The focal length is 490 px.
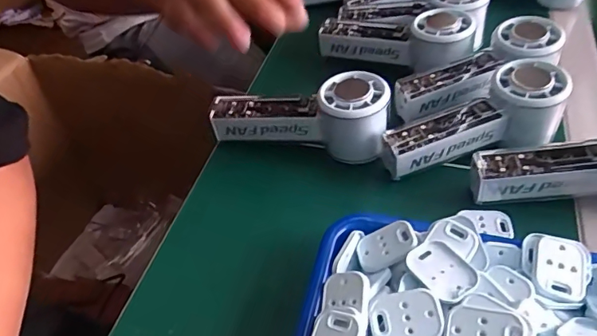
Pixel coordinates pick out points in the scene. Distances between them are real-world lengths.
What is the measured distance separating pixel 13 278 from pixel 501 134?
36.0cm

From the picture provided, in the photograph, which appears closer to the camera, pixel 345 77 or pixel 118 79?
pixel 345 77

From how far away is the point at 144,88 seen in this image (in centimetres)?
82.0

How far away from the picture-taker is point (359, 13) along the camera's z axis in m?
0.53

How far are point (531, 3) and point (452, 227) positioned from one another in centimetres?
39.0

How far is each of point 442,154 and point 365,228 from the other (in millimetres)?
105

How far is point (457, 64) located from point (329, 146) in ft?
0.46

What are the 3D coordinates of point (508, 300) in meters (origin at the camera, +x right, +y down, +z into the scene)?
(0.116, 0.073, 0.272)

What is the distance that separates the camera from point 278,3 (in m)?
0.37

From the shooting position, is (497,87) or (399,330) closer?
(399,330)

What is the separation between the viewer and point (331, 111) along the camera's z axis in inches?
15.26

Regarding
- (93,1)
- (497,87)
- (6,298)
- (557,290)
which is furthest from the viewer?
(93,1)

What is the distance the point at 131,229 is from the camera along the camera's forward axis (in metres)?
0.90

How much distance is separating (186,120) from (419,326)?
2.027 ft

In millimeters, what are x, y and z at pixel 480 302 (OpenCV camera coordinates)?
(99, 73, 270)

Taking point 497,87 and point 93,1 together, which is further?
point 93,1

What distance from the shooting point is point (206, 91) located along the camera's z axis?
0.78 meters

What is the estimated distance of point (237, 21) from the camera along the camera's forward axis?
366 millimetres

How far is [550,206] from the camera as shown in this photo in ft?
1.23

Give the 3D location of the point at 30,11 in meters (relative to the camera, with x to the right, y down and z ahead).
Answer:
(-0.903, -0.527, 1.646)

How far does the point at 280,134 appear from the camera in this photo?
42.8 cm

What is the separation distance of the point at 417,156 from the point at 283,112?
11.8cm

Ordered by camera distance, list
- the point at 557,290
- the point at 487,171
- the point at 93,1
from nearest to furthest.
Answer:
the point at 557,290 → the point at 487,171 → the point at 93,1
